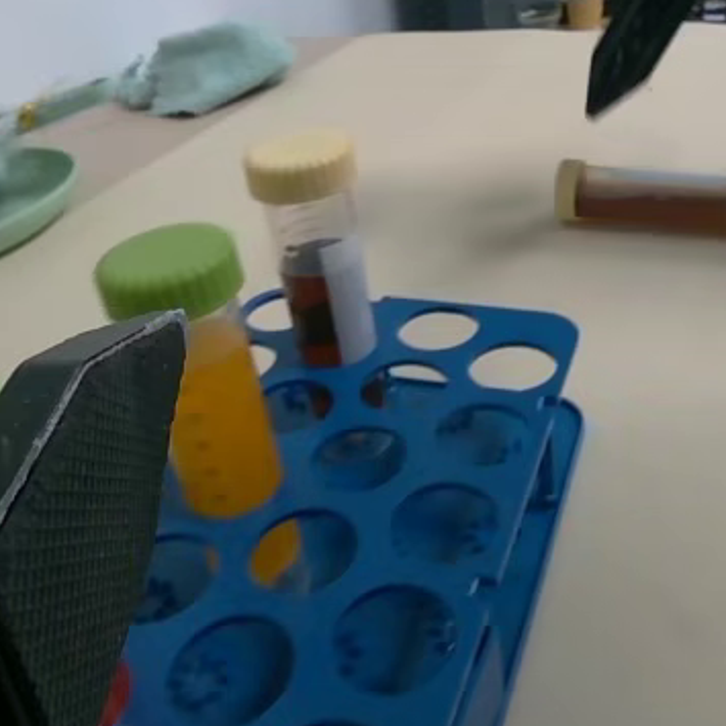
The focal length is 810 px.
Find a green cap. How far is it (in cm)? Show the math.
Location: (178, 266)
Edge pixels: (101, 295), (239, 256)
Span in pixels = sqrt((239 - 101)^2 + (295 - 256)^2) = 143 px
Real span: about 3.2 cm
Depth = focal length * real span / span in pixels = 810 * 3.2 / 143 = 18.1 cm
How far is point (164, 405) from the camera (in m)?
0.092
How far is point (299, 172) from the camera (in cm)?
23.8
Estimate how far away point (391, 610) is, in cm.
18.5
